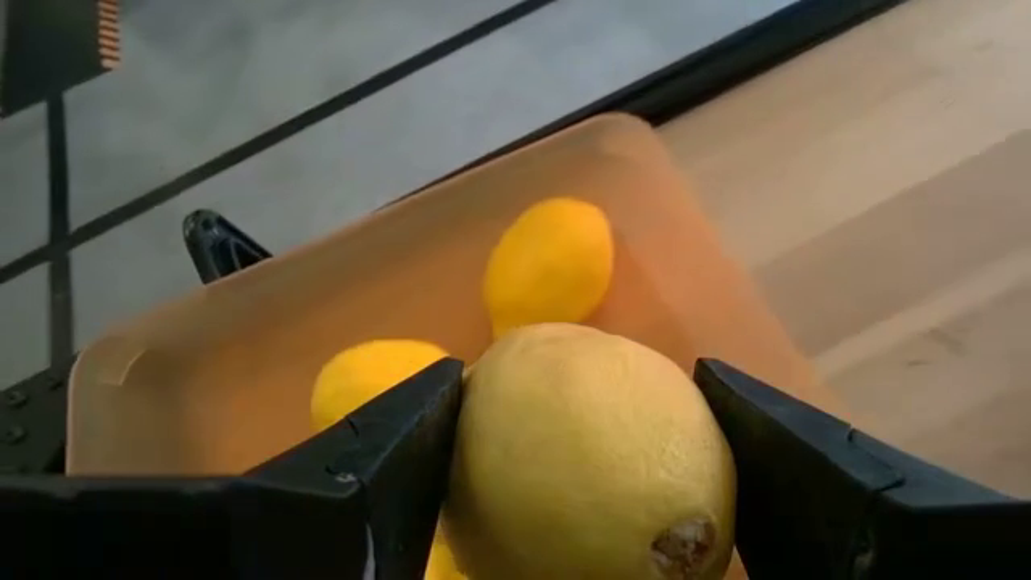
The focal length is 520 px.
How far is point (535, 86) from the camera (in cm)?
147.3
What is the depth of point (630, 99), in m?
0.279
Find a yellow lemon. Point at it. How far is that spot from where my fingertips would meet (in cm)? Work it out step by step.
Where the fingertips would meet: pixel (568, 386), depth ≈ 11.0 cm
Yellow lemon: pixel (550, 265), depth ≈ 21.3 cm
Forward = object depth - fingertip depth = 21.3 - 11.0 = 10.3 cm
Right of the fingertips ≈ 0.2 cm
Down from the fingertips ≈ -3.1 cm
Straight-line distance = sqrt(forward^2 + right^2 + down^2) = sqrt(10.3^2 + 0.2^2 + (-3.1)^2) = 10.8 cm
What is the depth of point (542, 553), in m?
0.075
